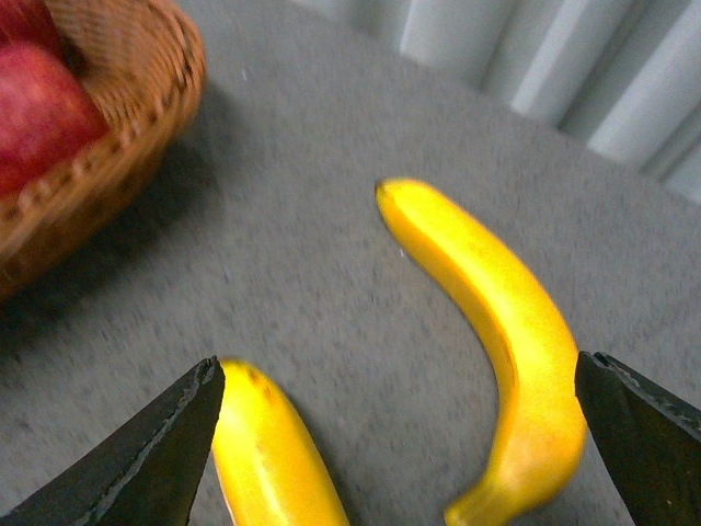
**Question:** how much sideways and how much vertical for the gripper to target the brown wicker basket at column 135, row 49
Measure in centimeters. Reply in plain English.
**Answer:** Needs 15.9cm to the left and 5.1cm up to point at the brown wicker basket.

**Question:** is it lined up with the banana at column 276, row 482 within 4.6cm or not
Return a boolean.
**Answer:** false

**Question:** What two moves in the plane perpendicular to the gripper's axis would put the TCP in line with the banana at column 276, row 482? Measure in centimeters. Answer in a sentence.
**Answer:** The in-plane displacement from the gripper axis to the banana at column 276, row 482 amounts to 3.4cm to the left and 7.0cm down.

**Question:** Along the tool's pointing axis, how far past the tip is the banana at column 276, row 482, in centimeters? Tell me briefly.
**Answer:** Around 1.7cm to go.

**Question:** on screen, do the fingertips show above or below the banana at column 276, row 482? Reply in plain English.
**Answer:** The fingertips appear above the banana at column 276, row 482 in the image.

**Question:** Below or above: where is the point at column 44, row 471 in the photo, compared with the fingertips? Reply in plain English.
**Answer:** In the photo, the point at column 44, row 471 is below the fingertips.

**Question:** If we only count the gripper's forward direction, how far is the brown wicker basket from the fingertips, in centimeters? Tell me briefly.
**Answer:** About 26.0cm, forward only.

